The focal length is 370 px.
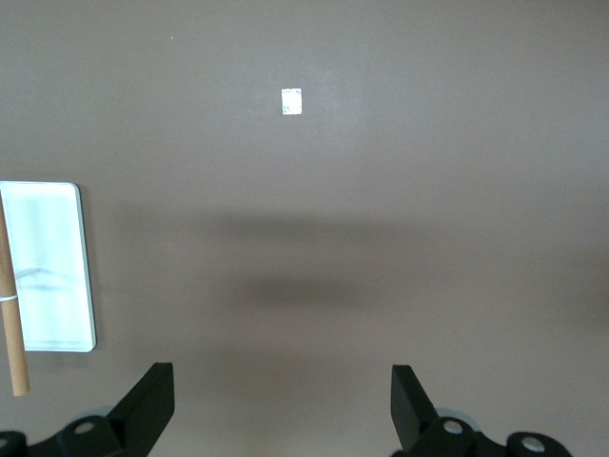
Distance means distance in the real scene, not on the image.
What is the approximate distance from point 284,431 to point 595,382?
46.3cm

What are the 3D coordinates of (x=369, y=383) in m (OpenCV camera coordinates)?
(0.091, 0.220, 0.538)

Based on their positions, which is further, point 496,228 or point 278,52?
point 496,228

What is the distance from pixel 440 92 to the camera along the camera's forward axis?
451mm

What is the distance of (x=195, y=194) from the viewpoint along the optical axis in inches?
18.93

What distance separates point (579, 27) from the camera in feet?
1.423

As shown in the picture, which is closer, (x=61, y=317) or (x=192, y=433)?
(x=61, y=317)

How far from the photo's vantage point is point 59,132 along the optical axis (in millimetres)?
465

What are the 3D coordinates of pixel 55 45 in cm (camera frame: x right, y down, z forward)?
(-30.5, -22.7, 44.3)

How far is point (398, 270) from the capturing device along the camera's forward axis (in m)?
0.501

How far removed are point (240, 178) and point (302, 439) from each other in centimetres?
40.3

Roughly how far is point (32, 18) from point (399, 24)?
1.430 ft

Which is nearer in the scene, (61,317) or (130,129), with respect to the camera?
(130,129)

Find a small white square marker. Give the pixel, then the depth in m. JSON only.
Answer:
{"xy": [291, 101], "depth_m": 0.455}

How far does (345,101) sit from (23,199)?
437mm

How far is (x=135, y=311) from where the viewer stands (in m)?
0.517

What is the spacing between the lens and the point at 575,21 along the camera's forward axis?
1.419 ft

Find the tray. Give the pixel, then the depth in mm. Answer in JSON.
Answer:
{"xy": [45, 267], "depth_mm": 498}

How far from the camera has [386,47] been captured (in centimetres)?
44.0
